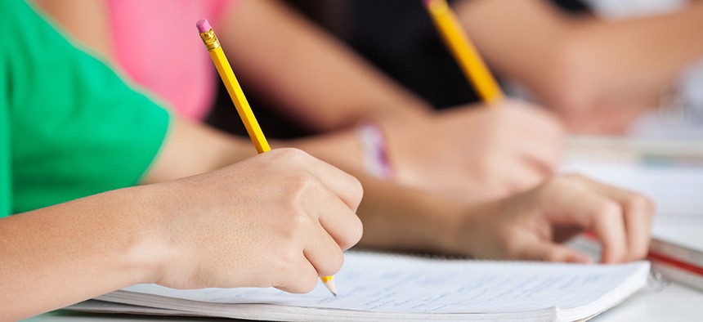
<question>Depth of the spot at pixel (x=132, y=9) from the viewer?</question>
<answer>1.063m from the camera.</answer>
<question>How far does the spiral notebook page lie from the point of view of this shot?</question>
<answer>I'd estimate 0.760m.</answer>
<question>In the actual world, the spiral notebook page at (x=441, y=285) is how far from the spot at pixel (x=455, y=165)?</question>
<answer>roughly 0.353m</answer>
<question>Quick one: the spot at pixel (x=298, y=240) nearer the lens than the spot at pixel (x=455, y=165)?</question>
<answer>yes</answer>
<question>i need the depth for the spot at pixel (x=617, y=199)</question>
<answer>0.838m from the camera.</answer>
